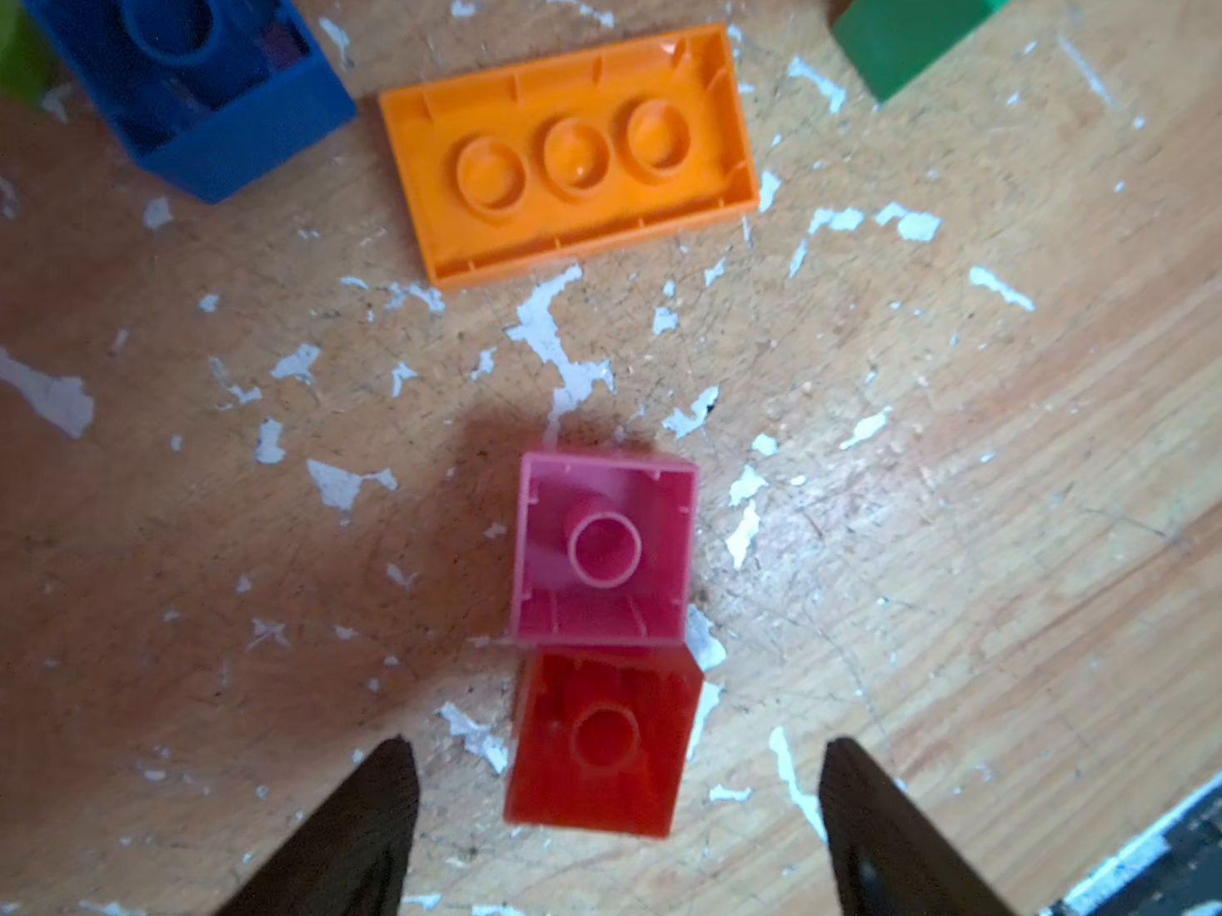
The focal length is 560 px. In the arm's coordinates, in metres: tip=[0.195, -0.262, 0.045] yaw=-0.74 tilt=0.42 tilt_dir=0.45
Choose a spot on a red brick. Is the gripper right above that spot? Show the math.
Red brick: pixel (599, 743)
Going straight down, the gripper lands at: (604, 722)
Error right in the picture ≈ -0.001 m
Error up in the picture ≈ -0.003 m
Picture right, in the arm's axes = (cos(yaw), sin(yaw)) = (cos(-0.74), sin(-0.74)) = (0.738, -0.674)
Picture up, in the arm's axes = (-sin(yaw), cos(yaw)) = (0.674, 0.738)
Move = error right · picture right + error up · picture up = -0.001 · (0.738, -0.674) + (-0.003) · (0.674, 0.738) = (-0.003, -0.002) m
Goal = tip + move = (0.195, -0.262) + (-0.003, -0.002) = (0.192, -0.264) m
Length of the move = √((-0.003)² + (-0.002)²) = 0.004 m
Lined up (within 0.02 m)? 0.004 < 0.02, so yes
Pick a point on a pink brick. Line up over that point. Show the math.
Pink brick: pixel (602, 549)
Going straight down, the gripper lands at: (604, 722)
Error right in the picture ≈ 0.000 m
Error up in the picture ≈ 0.033 m
Picture right, in the arm's axes = (cos(yaw), sin(yaw)) = (cos(-0.74), sin(-0.74)) = (0.738, -0.674)
Picture up, in the arm's axes = (-sin(yaw), cos(yaw)) = (0.674, 0.738)
Move = error right · picture right + error up · picture up = 0.000 · (0.738, -0.674) + 0.033 · (0.674, 0.738) = (0.022, 0.024) m
Goal = tip + move = (0.195, -0.262) + (0.022, 0.024) = (0.217, -0.238) m
Length of the move = √(0.022² + 0.024²) = 0.033 m
Lined up to begin with (within 0.02 m)? 0.033 ≥ 0.02, so no
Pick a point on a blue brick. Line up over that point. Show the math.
Blue brick: pixel (196, 79)
Going straight down, the gripper lands at: (604, 722)
Error right in the picture ≈ -0.065 m
Error up in the picture ≈ 0.105 m
Picture right, in the arm's axes = (cos(yaw), sin(yaw)) = (cos(-0.74), sin(-0.74)) = (0.738, -0.674)
Picture up, in the arm's axes = (-sin(yaw), cos(yaw)) = (0.674, 0.738)
Move = error right · picture right + error up · picture up = -0.065 · (0.738, -0.674) + 0.105 · (0.674, 0.738) = (0.023, 0.121) m
Goal = tip + move = (0.195, -0.262) + (0.023, 0.121) = (0.218, -0.141) m
Length of the move = √(0.023² + 0.121²) = 0.123 m
Lined up to begin with (within 0.02 m)? 0.123 ≥ 0.02, so no
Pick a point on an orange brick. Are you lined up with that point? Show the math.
Orange brick: pixel (569, 154)
Going straight down, the gripper lands at: (604, 722)
Error right in the picture ≈ -0.006 m
Error up in the picture ≈ 0.101 m
Picture right, in the arm's axes = (cos(yaw), sin(yaw)) = (cos(-0.74), sin(-0.74)) = (0.738, -0.674)
Picture up, in the arm's axes = (-sin(yaw), cos(yaw)) = (0.674, 0.738)
Move = error right · picture right + error up · picture up = -0.006 · (0.738, -0.674) + 0.101 · (0.674, 0.738) = (0.064, 0.079) m
Goal = tip + move = (0.195, -0.262) + (0.064, 0.079) = (0.259, -0.183) m
Length of the move = √(0.064² + 0.079²) = 0.102 m
Lined up (within 0.02 m)? 0.102 ≥ 0.02, so no
